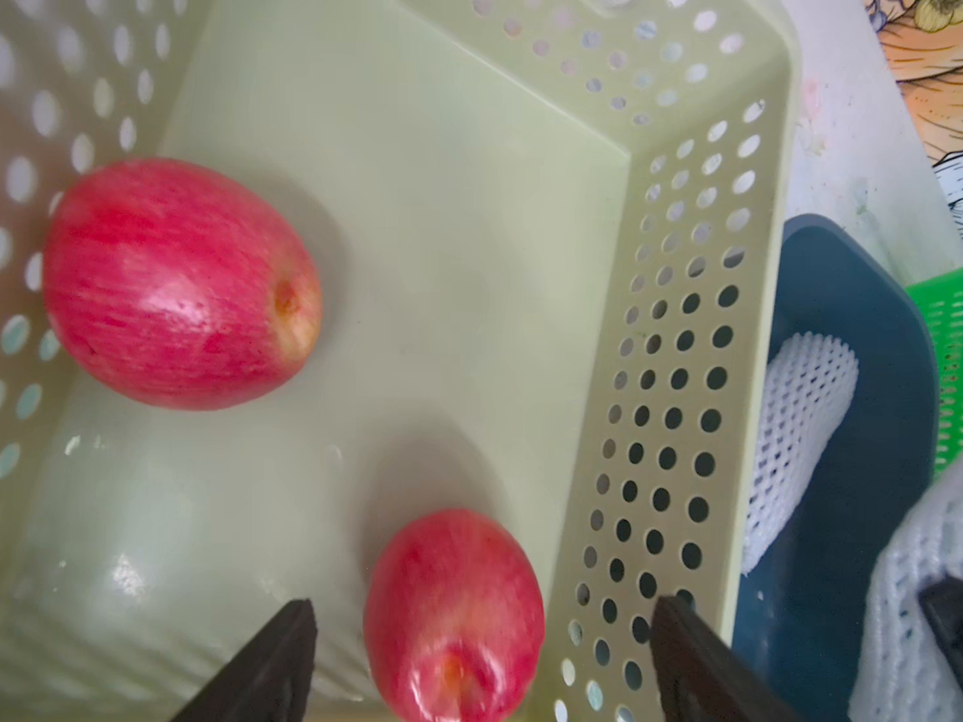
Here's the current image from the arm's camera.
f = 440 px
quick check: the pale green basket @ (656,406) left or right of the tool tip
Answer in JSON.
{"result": "right"}
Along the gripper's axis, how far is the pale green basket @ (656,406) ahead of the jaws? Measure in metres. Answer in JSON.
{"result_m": 0.094}
